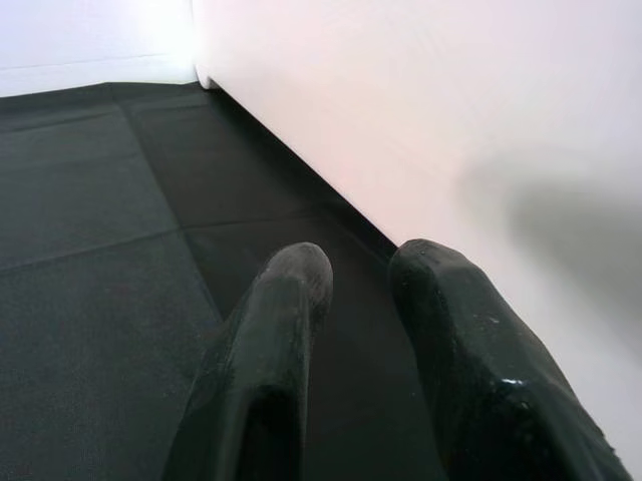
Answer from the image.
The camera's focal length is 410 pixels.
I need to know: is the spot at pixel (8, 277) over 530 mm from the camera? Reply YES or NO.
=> NO.
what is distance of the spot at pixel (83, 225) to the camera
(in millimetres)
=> 274 mm from the camera.
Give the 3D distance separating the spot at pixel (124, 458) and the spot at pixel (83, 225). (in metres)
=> Roughly 0.176 m in a straight line.
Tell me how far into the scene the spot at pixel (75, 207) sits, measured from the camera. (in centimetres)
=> Approximately 29.2 cm.
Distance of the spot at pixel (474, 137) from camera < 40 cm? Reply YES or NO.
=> YES.
